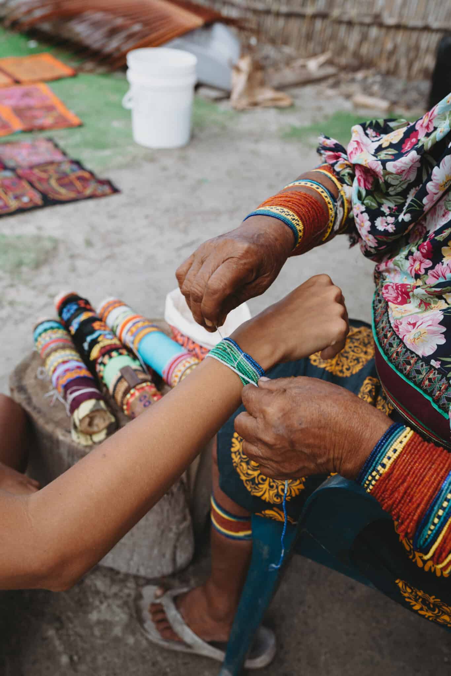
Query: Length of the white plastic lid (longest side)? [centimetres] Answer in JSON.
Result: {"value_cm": 24}
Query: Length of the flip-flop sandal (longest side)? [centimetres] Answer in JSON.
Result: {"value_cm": 25}
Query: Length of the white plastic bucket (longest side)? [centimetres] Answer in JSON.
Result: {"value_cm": 34}
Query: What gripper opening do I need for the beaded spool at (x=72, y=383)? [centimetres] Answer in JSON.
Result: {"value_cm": 6}
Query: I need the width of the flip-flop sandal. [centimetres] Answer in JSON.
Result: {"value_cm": 11}
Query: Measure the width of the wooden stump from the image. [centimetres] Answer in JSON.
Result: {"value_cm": 30}
